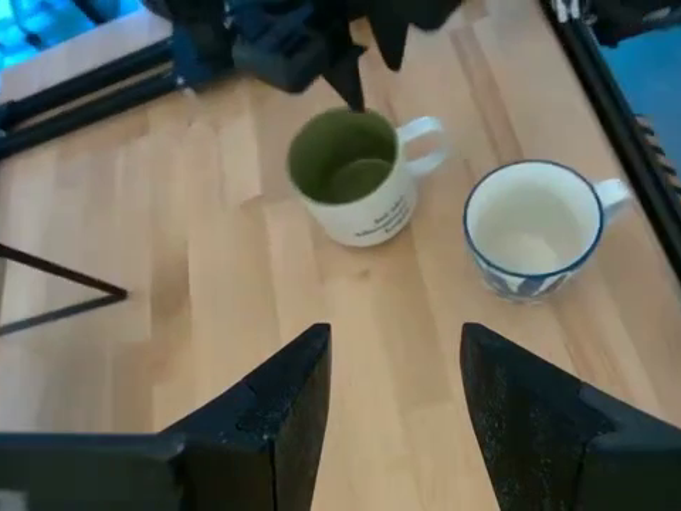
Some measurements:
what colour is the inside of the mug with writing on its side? olive green
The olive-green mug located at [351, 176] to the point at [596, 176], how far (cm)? about 22.3 cm
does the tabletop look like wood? yes, it does
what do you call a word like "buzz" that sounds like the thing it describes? it's called onomatopoeia.
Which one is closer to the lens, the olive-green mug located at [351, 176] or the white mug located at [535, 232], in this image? the white mug
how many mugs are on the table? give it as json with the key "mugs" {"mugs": 2}
